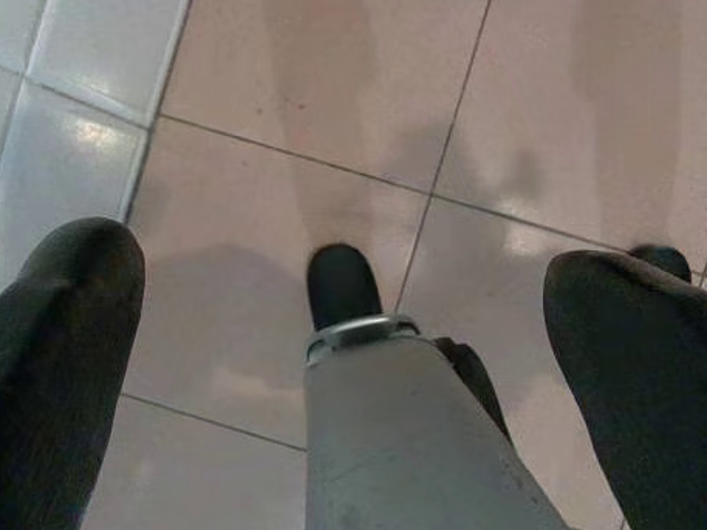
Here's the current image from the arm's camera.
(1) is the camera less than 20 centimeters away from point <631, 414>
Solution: Yes
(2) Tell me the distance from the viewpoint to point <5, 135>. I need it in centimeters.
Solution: 32.8 centimeters
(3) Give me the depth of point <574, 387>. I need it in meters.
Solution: 0.100 meters
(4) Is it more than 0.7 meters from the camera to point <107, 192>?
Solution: No
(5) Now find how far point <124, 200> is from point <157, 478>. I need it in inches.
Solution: 11.6 inches
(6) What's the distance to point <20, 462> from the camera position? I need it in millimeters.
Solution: 60 millimeters
